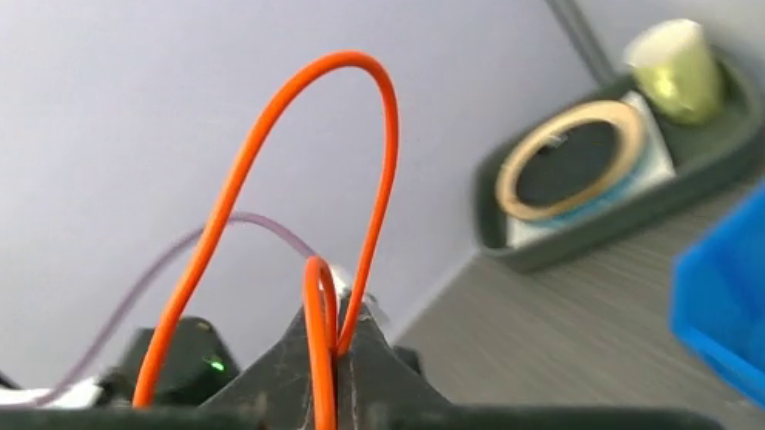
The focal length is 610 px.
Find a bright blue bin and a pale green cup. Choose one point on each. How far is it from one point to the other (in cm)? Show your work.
Bright blue bin: pixel (754, 305), depth ~ 52.1 cm
Pale green cup: pixel (673, 63), depth ~ 68.7 cm
Gap across the image ~ 26.0 cm
Depth gap = 68.7 - 52.1 = 16.6 cm
Straight-line distance = sqrt(gap across the image**2 + depth gap**2) = sqrt(26.0**2 + 16.6**2) = 30.8 cm
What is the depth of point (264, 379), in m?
0.09
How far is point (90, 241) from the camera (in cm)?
77.0
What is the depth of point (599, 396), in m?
0.59
